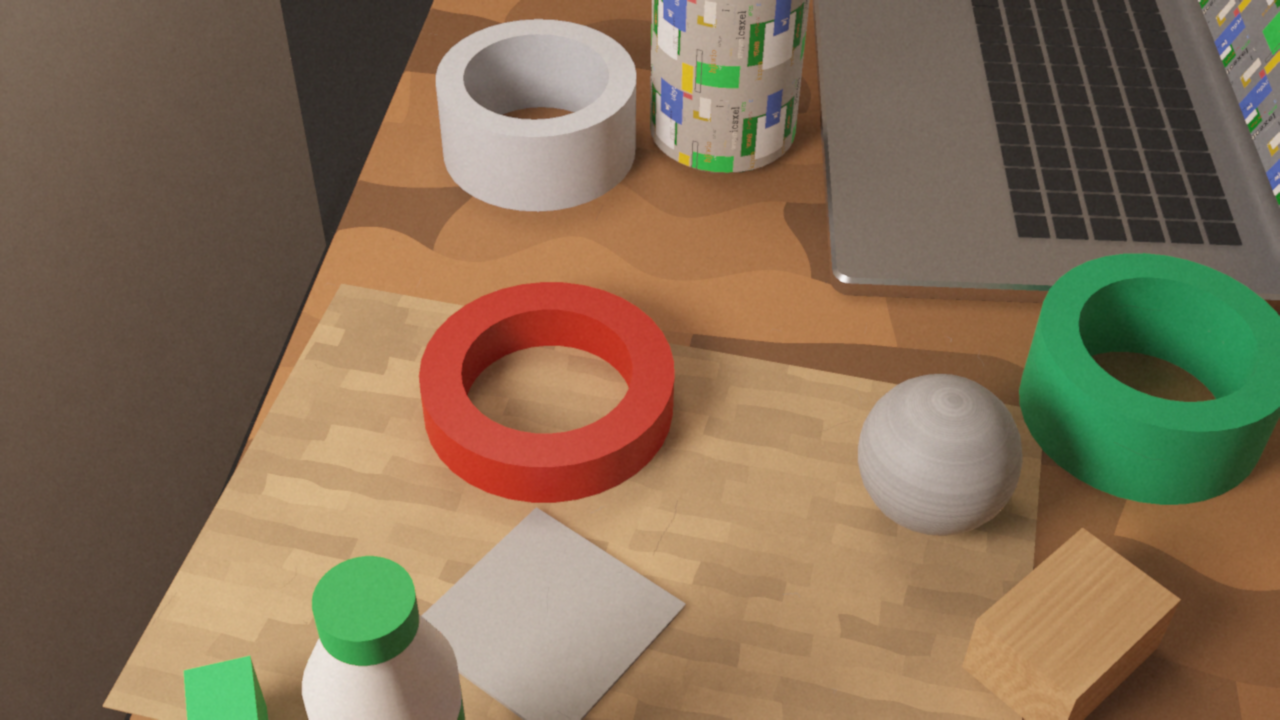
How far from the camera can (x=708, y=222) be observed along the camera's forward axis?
0.764 meters

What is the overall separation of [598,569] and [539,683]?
0.191ft

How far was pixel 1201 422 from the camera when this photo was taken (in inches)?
23.88

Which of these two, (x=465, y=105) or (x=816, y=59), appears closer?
(x=465, y=105)

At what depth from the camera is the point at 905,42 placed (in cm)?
85.9

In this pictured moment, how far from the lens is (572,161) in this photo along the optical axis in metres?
0.750

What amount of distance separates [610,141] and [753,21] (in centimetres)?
9.6

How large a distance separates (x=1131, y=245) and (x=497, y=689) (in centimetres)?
39.0

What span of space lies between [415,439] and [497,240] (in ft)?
0.450

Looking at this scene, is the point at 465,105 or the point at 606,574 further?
the point at 465,105

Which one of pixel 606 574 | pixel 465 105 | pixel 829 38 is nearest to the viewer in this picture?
pixel 606 574

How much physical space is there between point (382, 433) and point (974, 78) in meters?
0.398

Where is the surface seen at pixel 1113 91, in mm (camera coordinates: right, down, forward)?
(264, -150, 826)

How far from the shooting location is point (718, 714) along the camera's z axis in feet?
1.853

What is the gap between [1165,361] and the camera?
27.50 inches

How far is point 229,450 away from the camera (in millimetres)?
1512

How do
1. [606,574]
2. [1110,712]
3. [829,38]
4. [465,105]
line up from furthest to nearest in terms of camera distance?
[829,38], [465,105], [606,574], [1110,712]

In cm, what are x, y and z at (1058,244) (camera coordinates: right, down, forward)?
(20.8, -5.7, 73.7)

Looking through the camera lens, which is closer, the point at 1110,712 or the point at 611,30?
the point at 1110,712

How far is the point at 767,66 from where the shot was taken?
0.740m

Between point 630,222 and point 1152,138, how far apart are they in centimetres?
28.6

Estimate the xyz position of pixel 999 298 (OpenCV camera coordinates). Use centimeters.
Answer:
(17.5, -3.0, 72.2)

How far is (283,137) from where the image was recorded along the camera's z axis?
5.164 ft
